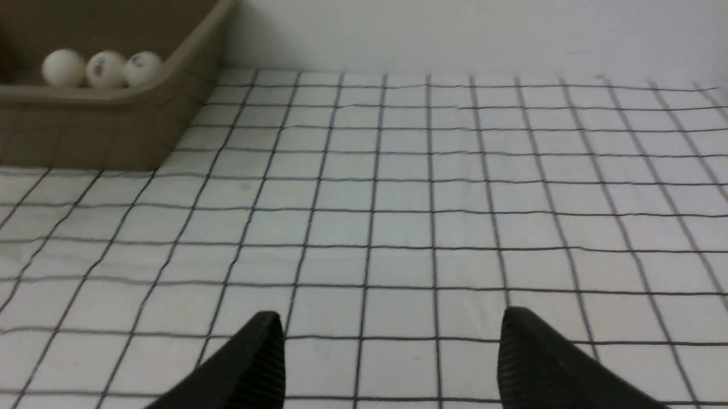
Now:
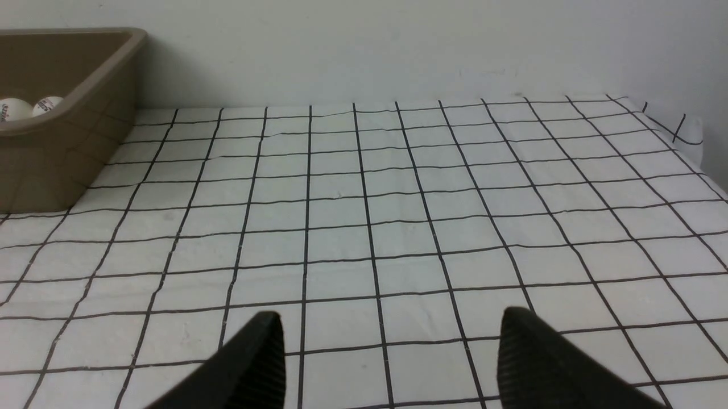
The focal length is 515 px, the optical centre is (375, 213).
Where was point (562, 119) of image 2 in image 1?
[643, 108]
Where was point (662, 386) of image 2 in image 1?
[702, 406]
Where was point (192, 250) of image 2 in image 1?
[265, 224]
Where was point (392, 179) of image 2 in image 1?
[459, 164]
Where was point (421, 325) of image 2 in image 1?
[474, 322]
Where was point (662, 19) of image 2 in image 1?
out of view
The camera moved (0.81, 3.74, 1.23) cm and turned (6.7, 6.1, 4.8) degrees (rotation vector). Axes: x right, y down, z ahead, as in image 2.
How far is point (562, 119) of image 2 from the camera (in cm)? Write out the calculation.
Match in image 1: (643, 108)
Lens distortion: small
Without the rotation = (643, 108) rotated by (-6.7, -6.1, -4.8) degrees = (566, 155)
Parallax in y = 155 - 119 = 36 px
Pixels from centre = 155 - 213 = -58 px
Depth = (focal length * move down - pixels from centre * move ahead) / parallax = (515 * 3.74 - (-58) * 1.23) / 36 = (1926.1 - (-71.34)) / 36 = 1997.44 / 36 = 55.5 cm
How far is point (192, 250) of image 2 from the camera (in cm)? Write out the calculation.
Match in image 1: (265, 224)
Lens distortion: small
Without the rotation = (265, 224) rotated by (-6.7, -6.1, -4.8) degrees = (209, 298)
Parallax in y = 298 - 250 = 48 px
Pixels from centre = 298 - 213 = 85 px
Depth = (focal length * move down - pixels from centre * move ahead) / parallax = (515 * 3.74 - 85 * 1.23) / 48 = (1926.1 - 104.55) / 48 = 1821.55 / 48 = 37.9 cm
